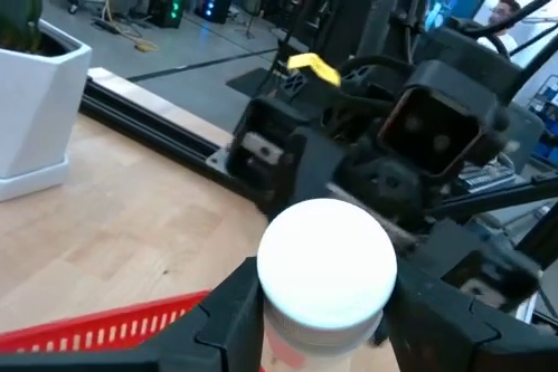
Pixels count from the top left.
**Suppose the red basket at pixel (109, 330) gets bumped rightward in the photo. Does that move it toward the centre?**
yes

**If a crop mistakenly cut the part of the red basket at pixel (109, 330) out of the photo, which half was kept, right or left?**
right

